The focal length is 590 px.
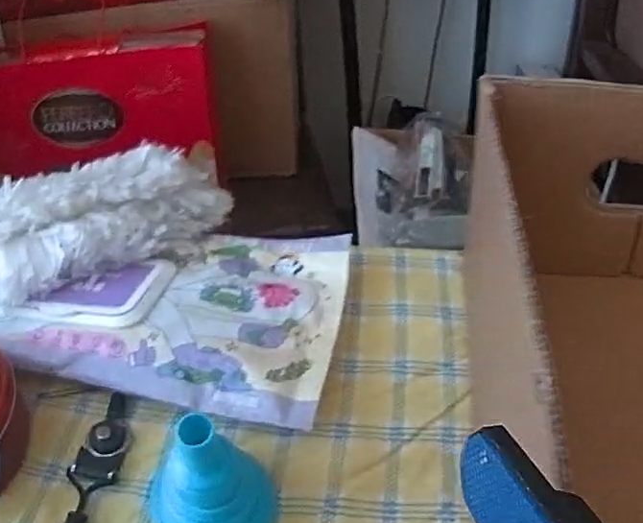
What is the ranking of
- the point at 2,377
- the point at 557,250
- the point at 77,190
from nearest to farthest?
the point at 2,377 < the point at 77,190 < the point at 557,250

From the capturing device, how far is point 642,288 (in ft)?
1.196

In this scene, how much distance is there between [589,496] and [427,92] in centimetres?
89.9

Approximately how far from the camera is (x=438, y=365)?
1.088 feet

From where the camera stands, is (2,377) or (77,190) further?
(77,190)

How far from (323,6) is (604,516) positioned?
2.774 ft

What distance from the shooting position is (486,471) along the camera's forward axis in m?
0.104

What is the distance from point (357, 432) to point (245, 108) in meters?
0.526

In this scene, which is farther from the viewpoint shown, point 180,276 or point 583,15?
point 583,15

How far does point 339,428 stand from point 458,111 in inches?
34.68

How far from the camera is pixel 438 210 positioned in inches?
25.31

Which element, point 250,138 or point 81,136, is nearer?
point 81,136

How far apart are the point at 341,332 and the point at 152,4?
0.487m

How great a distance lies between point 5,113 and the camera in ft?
1.996

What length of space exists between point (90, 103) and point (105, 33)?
0.091 meters

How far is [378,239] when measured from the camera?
2.069 feet

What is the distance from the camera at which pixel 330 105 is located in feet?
3.237

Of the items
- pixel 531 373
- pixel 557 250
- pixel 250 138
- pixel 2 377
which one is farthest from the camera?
pixel 250 138

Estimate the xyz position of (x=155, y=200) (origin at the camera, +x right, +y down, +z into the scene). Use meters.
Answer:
(-0.104, -0.039, 0.361)

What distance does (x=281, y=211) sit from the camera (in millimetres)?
745

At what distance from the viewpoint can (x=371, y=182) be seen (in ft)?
2.315

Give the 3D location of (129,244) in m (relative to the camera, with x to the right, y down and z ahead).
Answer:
(-0.115, -0.010, 0.341)

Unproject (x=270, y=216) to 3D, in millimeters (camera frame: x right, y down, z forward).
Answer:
(-64, -56, 737)
